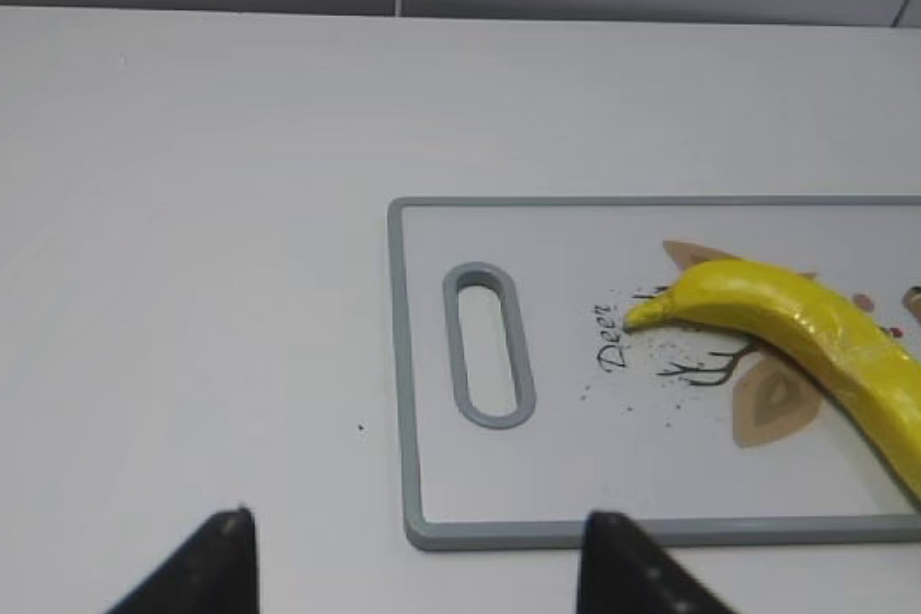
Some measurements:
Question: What direction should the gripper shift laterally to get closer to the banana at [768, 302]?
(1) right (2) left
Answer: 1

Question: which way to slide the cutting board at [689, 429] so it lines up with the gripper, left or right in the photo?
(1) right (2) left
Answer: 2

Question: moving the gripper 20 centimetres forward: do the fingertips end up short of the banana at [768, 302]?
(1) No (2) Yes
Answer: 2

